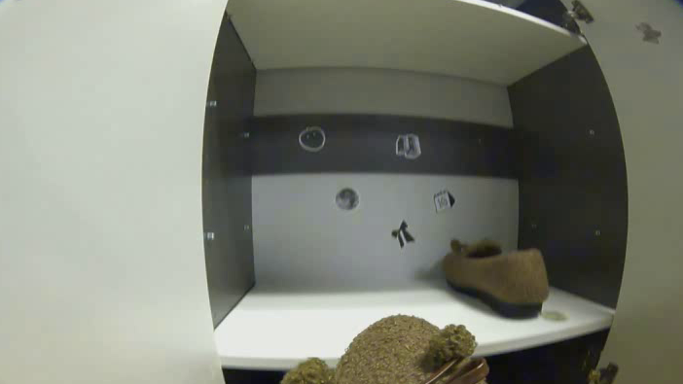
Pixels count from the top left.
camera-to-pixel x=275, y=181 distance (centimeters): 51.4
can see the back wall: Y.
